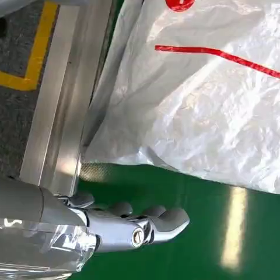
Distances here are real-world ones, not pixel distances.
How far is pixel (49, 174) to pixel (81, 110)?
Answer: Pixel (81, 110) lies at a distance from pixel (49, 174) of about 2.5 inches.
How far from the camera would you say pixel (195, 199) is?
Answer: Measured from the camera, pixel (195, 199) is 9.6 inches away.
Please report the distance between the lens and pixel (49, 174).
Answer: Pixel (49, 174) appears at a camera distance of 8.5 inches.
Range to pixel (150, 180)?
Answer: The z-distance from the camera to pixel (150, 180) is 9.4 inches.
